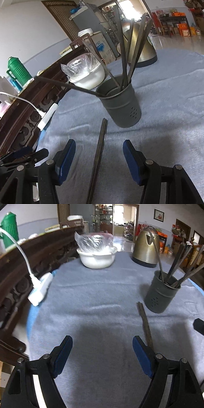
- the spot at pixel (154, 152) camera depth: 16.6 centimeters
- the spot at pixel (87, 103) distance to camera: 41.6 centimeters
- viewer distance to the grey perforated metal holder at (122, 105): 20.2 centimeters
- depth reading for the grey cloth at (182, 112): 19.1 centimeters
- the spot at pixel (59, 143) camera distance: 31.4 centimeters
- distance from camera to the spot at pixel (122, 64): 16.4 centimeters
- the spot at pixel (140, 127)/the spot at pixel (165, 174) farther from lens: The spot at pixel (140, 127)
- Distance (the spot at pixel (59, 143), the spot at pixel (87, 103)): 18.6 centimeters
